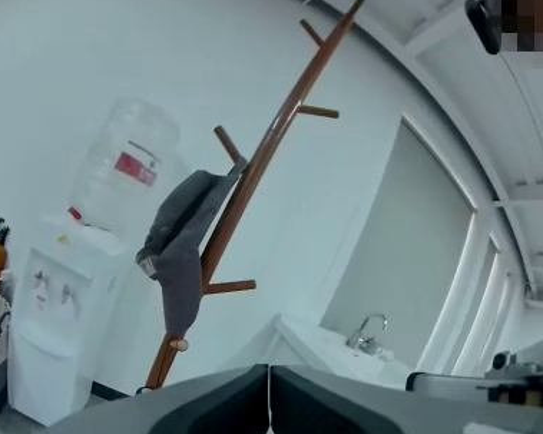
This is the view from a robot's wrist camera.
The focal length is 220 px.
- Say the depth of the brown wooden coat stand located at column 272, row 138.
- 39.1 centimetres
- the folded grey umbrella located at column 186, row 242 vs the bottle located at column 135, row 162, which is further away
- The bottle
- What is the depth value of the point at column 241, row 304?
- 94.3 centimetres
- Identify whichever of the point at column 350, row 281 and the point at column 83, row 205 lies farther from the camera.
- The point at column 350, row 281
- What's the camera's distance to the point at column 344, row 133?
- 121.5 centimetres
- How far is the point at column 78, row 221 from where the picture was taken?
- 57.0 centimetres
